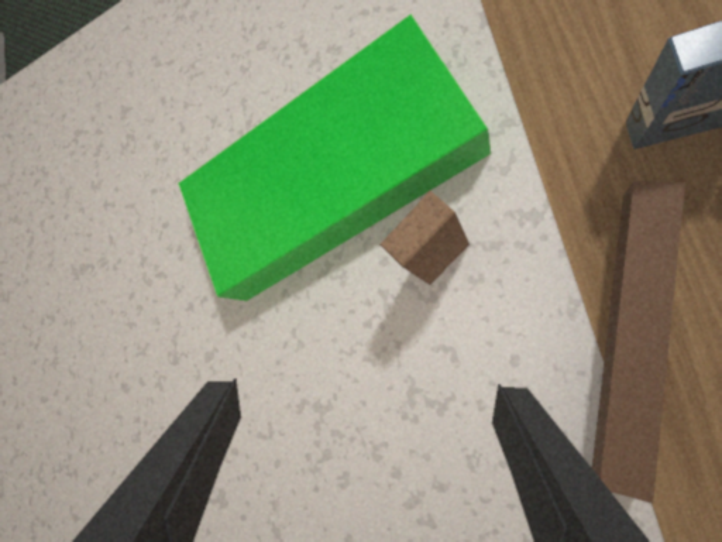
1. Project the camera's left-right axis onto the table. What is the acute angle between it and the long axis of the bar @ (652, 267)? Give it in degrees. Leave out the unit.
79
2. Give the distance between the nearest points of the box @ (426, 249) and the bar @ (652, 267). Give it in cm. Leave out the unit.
6.5
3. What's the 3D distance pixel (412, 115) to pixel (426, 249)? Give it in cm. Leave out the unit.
7.8
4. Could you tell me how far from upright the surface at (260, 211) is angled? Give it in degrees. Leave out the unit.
90
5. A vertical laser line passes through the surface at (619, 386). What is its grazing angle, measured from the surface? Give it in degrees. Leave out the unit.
89
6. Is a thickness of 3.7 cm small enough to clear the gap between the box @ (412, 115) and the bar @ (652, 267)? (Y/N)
Y
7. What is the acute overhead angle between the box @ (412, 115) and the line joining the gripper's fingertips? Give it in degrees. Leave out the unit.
27
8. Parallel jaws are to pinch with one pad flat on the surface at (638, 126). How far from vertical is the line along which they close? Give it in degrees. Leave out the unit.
90
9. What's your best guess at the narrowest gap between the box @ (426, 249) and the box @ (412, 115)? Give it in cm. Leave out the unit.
2.4
